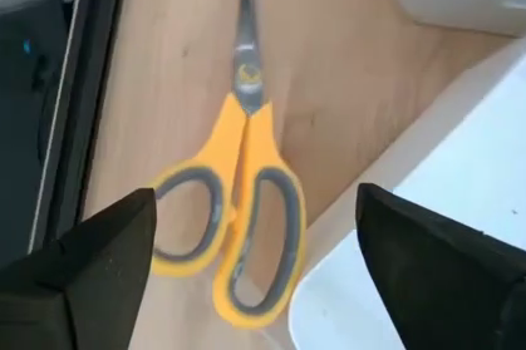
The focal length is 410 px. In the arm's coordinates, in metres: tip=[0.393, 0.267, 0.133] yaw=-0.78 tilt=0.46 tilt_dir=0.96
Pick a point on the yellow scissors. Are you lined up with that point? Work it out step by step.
Yellow scissors: at (239, 198)
Where the gripper would land: (252, 190)
Offset right in the picture ≈ -0.006 m
Offset up in the picture ≈ -0.003 m
Picture right, in the arm's axes = (cos(yaw), sin(yaw)) = (cos(-0.78), sin(-0.78)) = (0.711, -0.703)
Picture up, in the arm's axes = (-sin(yaw), cos(yaw)) = (0.703, 0.711)
Move = offset right · picture right + offset up · picture up = -0.006 · (0.711, -0.703) + (-0.003) · (0.703, 0.711) = (-0.006, 0.002) m
Target = tip + move = (0.393, 0.267) + (-0.006, 0.002) = (0.387, 0.269) m
Length of the move = √((-0.006)² + 0.002²) = 0.006 m
Lined up (within 0.02 m)? 0.006 < 0.02, so yes
